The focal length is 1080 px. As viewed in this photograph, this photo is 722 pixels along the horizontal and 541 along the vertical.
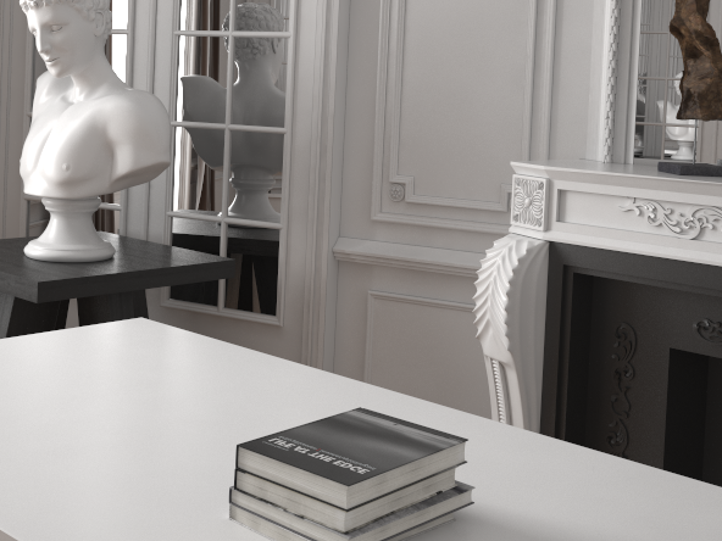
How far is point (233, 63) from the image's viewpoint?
12.3ft

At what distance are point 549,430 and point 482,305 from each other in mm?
374

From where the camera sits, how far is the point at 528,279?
2945mm

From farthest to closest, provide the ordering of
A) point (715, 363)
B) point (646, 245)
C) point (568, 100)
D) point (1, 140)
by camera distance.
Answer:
point (1, 140) → point (568, 100) → point (715, 363) → point (646, 245)

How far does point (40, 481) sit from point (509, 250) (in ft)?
5.55

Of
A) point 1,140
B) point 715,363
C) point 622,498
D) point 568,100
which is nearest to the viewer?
point 622,498

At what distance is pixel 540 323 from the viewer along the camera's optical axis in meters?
2.99

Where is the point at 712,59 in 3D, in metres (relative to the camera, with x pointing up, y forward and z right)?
(0.55, 2.80, 0.91)

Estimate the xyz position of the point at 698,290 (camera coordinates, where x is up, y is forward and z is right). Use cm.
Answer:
(-4, 272, 82)

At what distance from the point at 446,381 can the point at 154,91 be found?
4.87 feet

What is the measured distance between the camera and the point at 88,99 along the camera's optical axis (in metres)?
3.35

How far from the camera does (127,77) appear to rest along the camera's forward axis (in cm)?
394

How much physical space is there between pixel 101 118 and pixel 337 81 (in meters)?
0.81

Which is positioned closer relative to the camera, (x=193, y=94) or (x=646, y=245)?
(x=646, y=245)

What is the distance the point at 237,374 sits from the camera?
7.14 feet

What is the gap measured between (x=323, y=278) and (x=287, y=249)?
0.59ft

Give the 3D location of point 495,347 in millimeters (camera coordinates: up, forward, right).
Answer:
(-203, 2998, 361)

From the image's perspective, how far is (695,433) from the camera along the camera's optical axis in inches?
122

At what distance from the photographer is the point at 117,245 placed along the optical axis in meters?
3.72

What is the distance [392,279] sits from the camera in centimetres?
367

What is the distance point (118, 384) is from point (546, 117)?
5.89 ft

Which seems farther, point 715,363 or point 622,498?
point 715,363

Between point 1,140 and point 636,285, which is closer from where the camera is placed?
point 636,285
